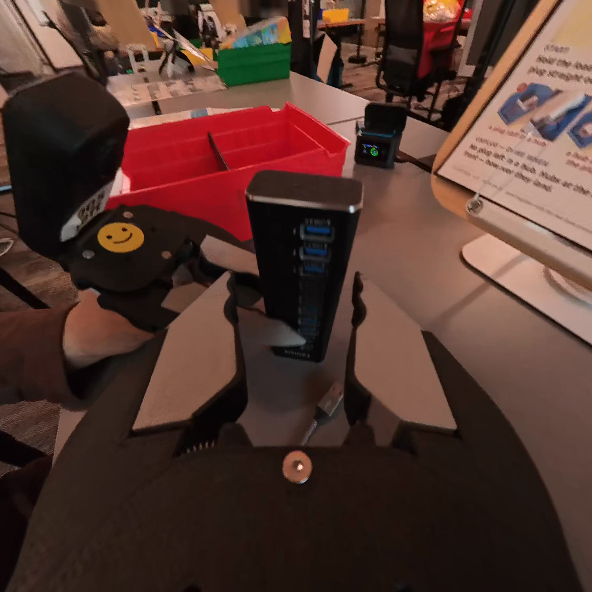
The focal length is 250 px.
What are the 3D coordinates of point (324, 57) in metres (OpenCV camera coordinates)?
(0.403, -3.333, 3.475)

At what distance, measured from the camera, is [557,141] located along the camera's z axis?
194 mm

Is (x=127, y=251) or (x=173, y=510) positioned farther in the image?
(x=127, y=251)

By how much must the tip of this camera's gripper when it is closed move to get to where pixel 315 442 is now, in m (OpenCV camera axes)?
(0.016, 0.128, 0.040)

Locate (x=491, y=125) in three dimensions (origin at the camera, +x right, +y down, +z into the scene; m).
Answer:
(0.178, -0.156, 0.226)

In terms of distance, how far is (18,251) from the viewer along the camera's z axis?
163.1cm

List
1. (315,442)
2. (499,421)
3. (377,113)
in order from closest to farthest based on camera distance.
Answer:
(499,421) → (315,442) → (377,113)

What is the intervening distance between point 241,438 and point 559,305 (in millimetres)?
349

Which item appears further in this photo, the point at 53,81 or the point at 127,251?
the point at 127,251

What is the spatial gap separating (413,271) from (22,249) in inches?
93.91

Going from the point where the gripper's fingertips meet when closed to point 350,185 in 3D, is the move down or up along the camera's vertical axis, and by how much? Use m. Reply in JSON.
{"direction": "up", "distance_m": 0.034}

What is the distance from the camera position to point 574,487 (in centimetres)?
16.9

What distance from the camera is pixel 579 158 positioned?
186mm

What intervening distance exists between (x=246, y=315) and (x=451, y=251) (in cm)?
28.9

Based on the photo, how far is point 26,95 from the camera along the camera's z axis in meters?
0.09

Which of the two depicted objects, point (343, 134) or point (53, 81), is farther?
point (343, 134)

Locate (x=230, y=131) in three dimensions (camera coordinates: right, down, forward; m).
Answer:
(-0.110, -0.276, 0.416)

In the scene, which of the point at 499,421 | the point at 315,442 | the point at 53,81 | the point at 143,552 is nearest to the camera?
the point at 143,552

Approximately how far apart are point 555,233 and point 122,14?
6.190ft

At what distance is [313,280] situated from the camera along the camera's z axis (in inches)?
5.45

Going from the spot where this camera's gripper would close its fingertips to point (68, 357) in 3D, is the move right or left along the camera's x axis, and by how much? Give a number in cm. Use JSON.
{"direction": "left", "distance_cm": 18.3}

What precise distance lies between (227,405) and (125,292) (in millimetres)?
121

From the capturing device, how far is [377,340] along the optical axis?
86 mm

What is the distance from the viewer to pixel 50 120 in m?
0.09

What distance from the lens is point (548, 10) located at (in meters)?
0.20

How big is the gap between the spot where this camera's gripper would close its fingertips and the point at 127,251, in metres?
0.11

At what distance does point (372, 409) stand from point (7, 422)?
1.49 meters
